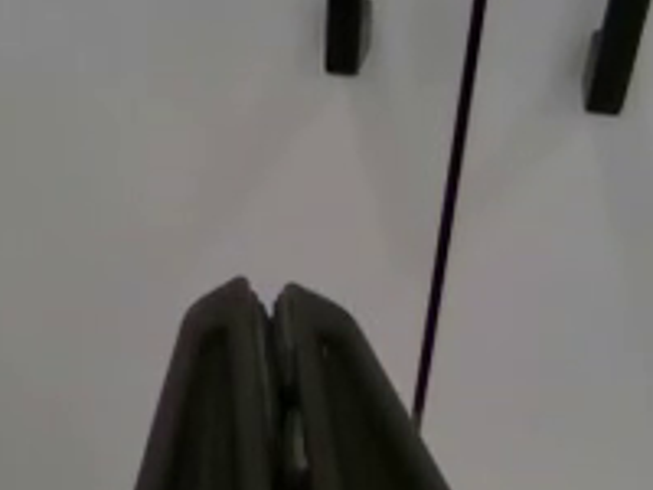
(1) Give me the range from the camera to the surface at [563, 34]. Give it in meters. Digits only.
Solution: 0.338
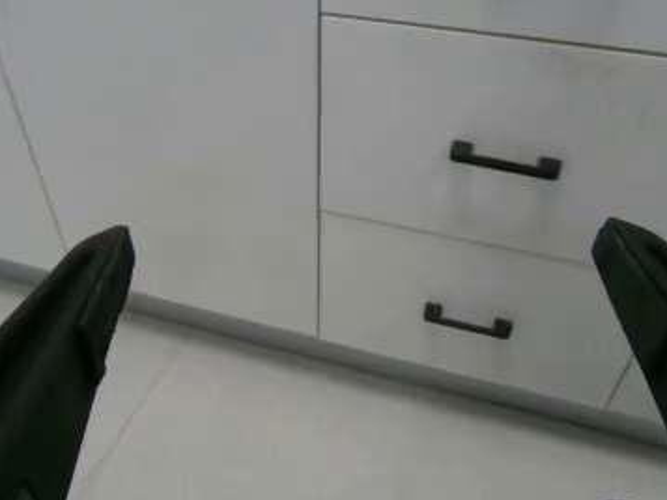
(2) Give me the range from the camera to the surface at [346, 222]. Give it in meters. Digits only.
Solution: 0.690
